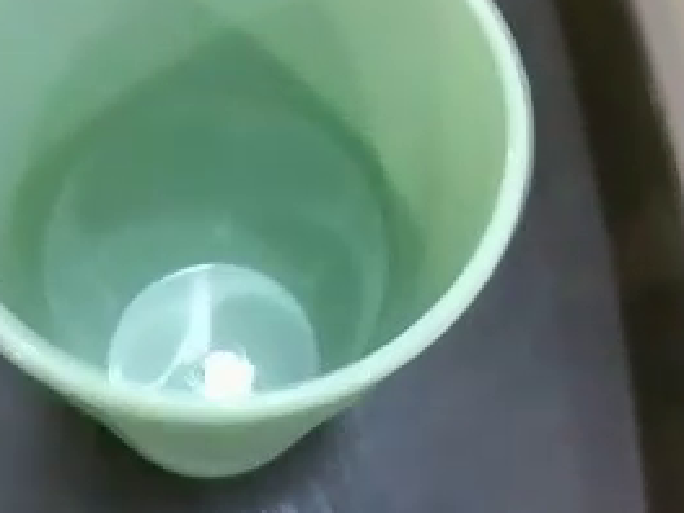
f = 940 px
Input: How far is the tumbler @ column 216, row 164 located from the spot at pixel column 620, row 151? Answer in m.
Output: 0.152 metres
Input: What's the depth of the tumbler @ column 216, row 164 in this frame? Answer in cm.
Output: 22.5 centimetres
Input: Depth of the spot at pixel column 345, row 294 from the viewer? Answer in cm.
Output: 24.4 centimetres
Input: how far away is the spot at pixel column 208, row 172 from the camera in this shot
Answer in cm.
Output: 22.8 centimetres
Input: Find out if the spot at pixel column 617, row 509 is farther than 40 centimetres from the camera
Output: no
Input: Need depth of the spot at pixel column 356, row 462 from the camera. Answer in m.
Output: 0.271 metres
